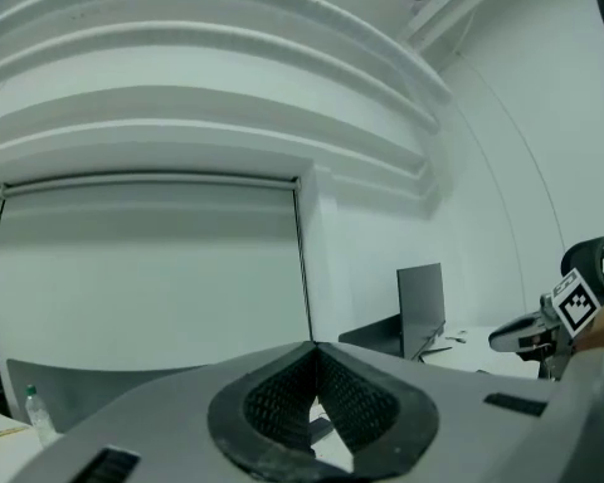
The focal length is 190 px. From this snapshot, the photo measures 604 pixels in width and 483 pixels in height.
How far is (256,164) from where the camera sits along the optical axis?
890 millimetres

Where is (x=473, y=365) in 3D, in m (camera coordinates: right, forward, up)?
(0.712, 0.522, -0.519)

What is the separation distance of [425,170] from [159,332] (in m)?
1.992

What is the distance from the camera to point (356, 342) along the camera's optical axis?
0.671 meters

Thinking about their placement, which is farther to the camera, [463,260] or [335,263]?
[463,260]

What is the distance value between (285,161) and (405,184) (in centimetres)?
91.5

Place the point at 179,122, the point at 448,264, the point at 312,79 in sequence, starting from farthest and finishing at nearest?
the point at 448,264
the point at 312,79
the point at 179,122

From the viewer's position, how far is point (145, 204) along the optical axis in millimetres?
743

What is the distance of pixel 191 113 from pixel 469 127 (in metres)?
1.794

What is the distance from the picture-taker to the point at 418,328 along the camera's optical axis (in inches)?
24.91

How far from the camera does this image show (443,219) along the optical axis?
47.36 inches

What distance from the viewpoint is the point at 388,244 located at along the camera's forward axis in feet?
3.285

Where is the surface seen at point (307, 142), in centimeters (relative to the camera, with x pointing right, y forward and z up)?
(2.5, 94.8, 52.6)

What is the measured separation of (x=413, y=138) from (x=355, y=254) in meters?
1.170

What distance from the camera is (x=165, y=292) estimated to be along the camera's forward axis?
696 mm

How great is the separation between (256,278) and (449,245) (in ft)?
4.397

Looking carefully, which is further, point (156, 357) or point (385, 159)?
point (385, 159)

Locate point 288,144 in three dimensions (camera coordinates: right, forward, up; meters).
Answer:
(-0.068, 0.873, 0.476)

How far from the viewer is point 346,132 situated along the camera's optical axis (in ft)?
3.286

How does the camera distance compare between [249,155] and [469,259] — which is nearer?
[249,155]

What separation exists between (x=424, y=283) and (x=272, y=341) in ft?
2.444

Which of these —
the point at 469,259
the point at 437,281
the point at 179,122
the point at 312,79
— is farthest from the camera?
the point at 469,259

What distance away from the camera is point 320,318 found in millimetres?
834
